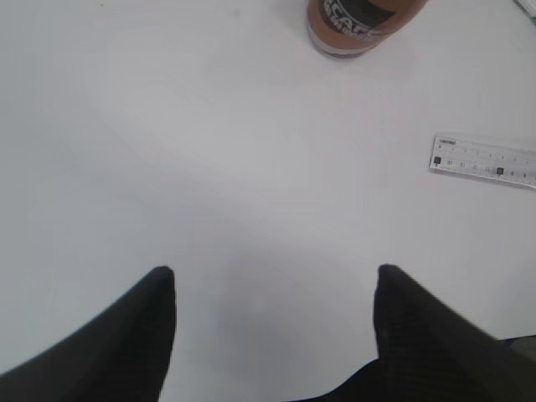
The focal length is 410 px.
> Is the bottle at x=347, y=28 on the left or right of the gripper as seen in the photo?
Pretty sure it's right.
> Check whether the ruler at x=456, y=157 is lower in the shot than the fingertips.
No.
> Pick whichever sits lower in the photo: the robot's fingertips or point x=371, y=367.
Point x=371, y=367 is lower in the photo.
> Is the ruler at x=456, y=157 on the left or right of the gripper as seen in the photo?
Pretty sure it's right.
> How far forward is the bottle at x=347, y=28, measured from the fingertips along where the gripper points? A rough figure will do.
About 16 cm along the axis.
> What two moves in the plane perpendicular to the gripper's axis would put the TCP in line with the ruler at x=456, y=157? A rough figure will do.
It's 14 cm to the right and 2 cm down in the gripper's frame.
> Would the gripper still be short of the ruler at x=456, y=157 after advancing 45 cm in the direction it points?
No
